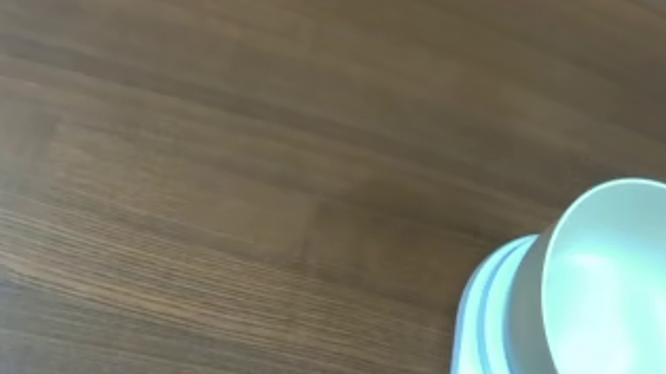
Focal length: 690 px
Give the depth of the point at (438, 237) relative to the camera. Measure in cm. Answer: Close to 45.4 centimetres.
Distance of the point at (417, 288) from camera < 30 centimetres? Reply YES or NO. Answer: NO.
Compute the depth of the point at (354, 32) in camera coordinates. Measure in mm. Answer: I'd say 497 millimetres.
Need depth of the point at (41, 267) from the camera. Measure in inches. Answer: I'd say 14.3 inches.
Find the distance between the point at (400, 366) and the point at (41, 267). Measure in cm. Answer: That's roughly 21.3 centimetres.
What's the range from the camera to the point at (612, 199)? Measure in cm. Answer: Looks like 38.9 centimetres.
